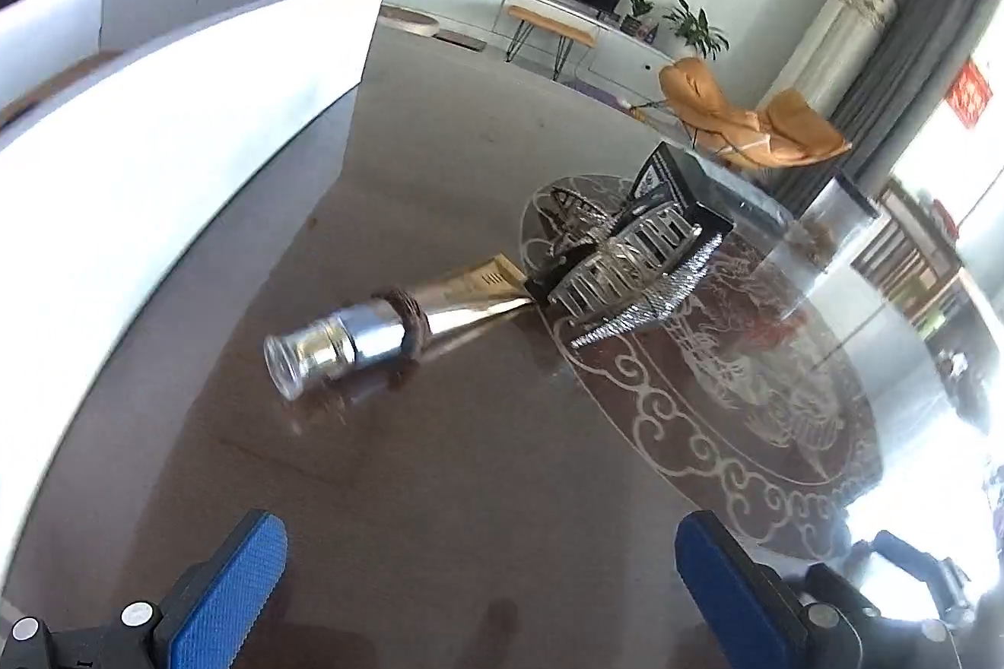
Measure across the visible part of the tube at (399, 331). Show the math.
Physical size ≈ 2.4 cm
Edge pixels: (385, 293), (408, 353)
Size in the image = √((408 − 385)² + (353 − 293)²) = 64 px
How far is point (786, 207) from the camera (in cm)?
211.1
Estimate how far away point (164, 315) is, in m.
0.153
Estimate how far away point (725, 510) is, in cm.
18.9
